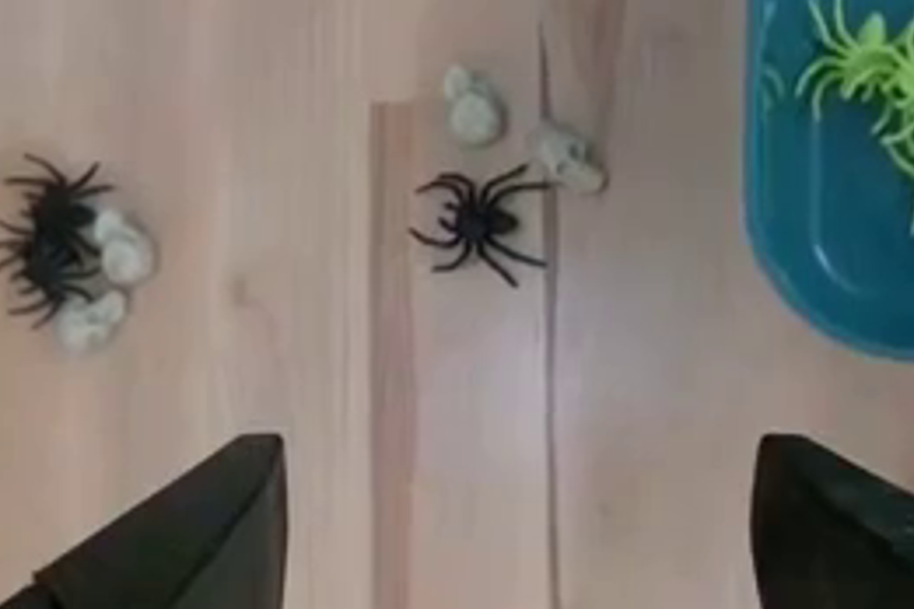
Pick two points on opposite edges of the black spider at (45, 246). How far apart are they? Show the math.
True size ≈ 3.8 cm
Edges: (35, 312), (58, 171)
Size in pixels = sqrt((58 - 35)^2 + (312 - 171)^2) = 143 px
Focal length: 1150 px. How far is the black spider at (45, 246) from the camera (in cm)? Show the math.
Distance = focal length * true size / size in pixels = 1150 * 3.8 / 143 = 30.6 cm
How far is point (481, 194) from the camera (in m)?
0.274
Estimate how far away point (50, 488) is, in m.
0.302
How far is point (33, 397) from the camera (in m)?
0.305
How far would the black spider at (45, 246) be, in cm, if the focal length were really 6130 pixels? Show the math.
Distance = focal length * true size / size in pixels = 6130 * 3.8 / 143 = 162.9 cm
